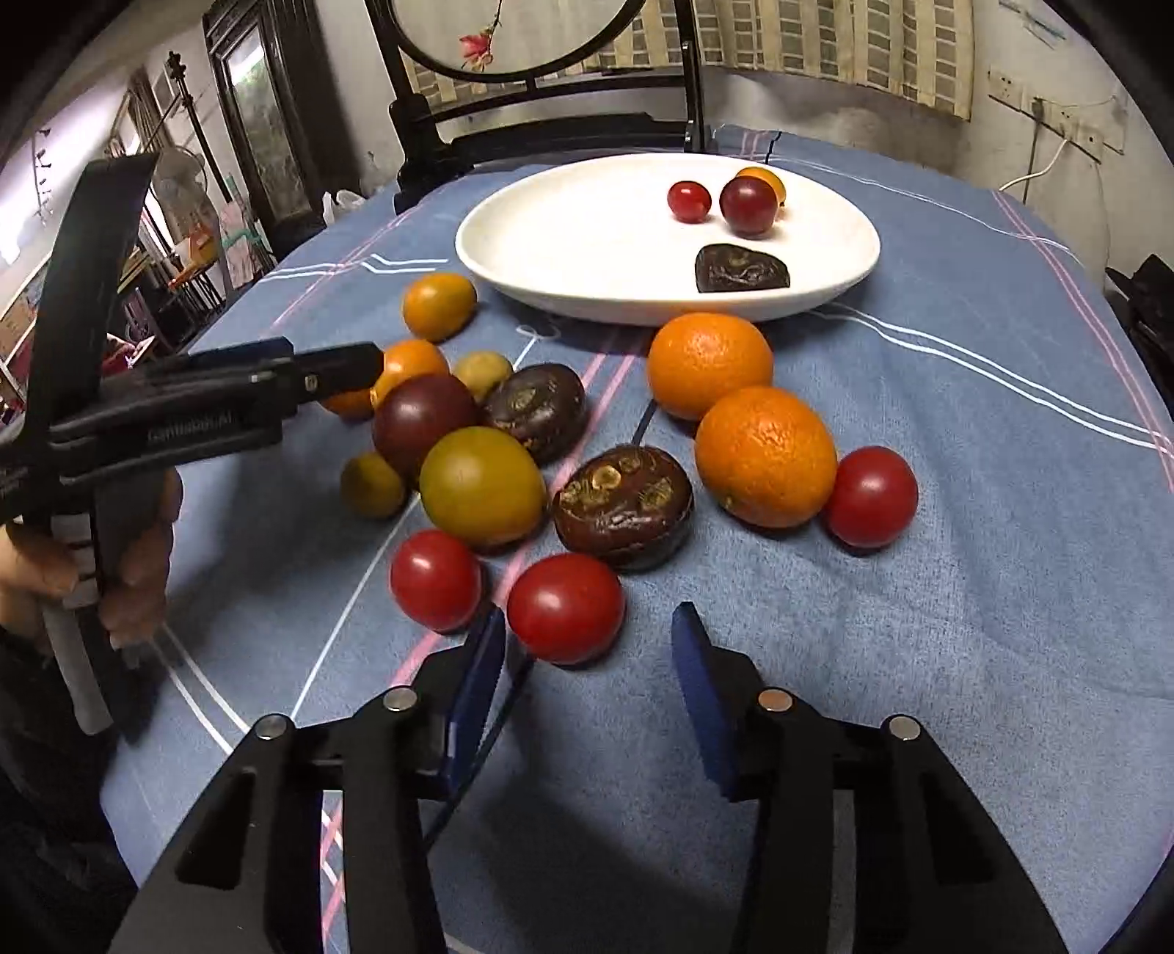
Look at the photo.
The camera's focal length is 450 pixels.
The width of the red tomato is 30 millimeters.
